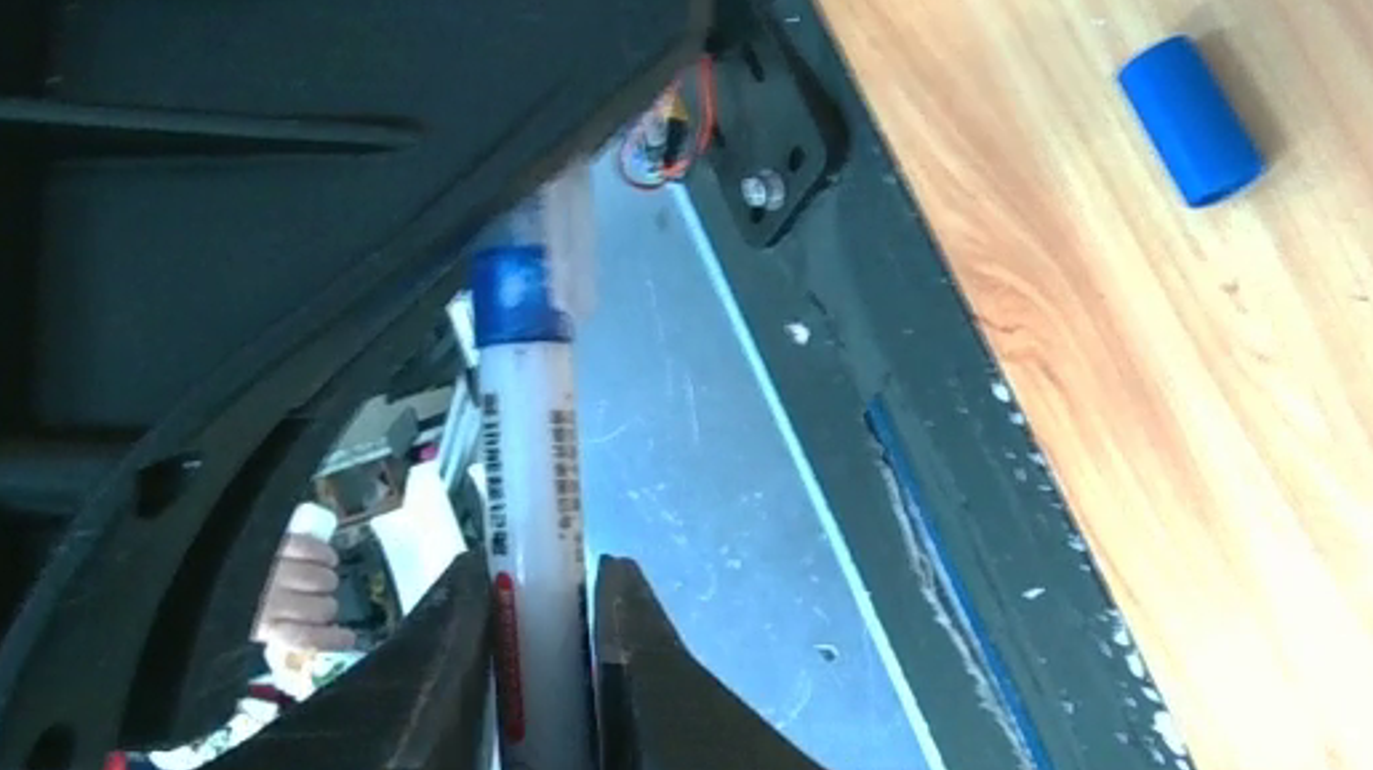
the blue cap max extent (cm):
3.2
farther one between the white printed barrel and the blue cap:
blue cap
